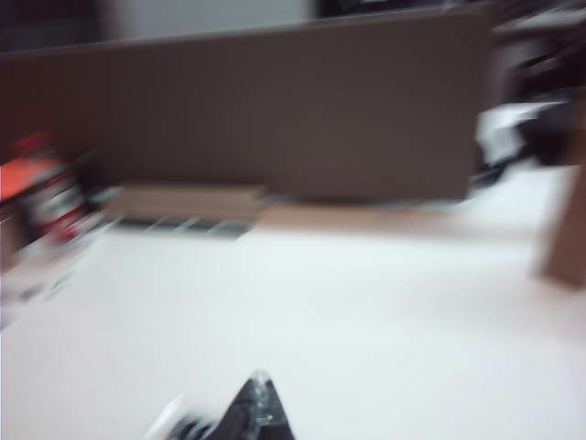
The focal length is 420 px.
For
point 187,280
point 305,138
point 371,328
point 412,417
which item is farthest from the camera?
point 305,138

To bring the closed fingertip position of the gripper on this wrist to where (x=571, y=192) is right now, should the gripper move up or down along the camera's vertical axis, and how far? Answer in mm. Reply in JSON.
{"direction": "up", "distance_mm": 70}

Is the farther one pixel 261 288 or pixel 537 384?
pixel 261 288

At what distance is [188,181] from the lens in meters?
0.930

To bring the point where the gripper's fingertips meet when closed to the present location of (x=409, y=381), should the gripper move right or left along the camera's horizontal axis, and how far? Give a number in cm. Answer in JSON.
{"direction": "right", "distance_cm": 13.4}

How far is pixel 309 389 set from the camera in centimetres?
47.4

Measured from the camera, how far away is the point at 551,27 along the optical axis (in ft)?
9.877

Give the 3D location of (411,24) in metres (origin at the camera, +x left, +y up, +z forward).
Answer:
(-0.172, 0.296, 0.637)

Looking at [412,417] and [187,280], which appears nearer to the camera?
[412,417]

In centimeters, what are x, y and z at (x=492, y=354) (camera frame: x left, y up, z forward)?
(-22.7, -15.9, 49.1)

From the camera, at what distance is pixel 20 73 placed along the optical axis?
0.909 meters

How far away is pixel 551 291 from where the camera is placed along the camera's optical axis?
1.892 feet

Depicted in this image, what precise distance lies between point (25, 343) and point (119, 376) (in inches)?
7.21

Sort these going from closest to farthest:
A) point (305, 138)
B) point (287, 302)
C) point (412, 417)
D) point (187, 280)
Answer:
point (412, 417) → point (287, 302) → point (187, 280) → point (305, 138)

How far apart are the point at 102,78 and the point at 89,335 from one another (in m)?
0.531

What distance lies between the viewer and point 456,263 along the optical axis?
651 mm

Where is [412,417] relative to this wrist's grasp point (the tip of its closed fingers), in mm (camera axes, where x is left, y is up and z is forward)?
(-126, -167, 335)

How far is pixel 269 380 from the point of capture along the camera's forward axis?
0.491 m

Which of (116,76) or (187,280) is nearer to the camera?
(187,280)

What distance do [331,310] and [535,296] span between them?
0.908 feet

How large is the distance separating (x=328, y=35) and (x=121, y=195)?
1.919 ft

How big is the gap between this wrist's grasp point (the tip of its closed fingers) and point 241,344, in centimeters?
47.4

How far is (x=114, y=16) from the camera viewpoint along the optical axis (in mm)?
2615

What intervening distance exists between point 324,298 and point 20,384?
0.410 meters

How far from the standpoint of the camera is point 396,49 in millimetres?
662

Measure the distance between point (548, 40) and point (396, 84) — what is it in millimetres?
3095

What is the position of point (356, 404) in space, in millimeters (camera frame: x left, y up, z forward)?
(-63, -200, 451)
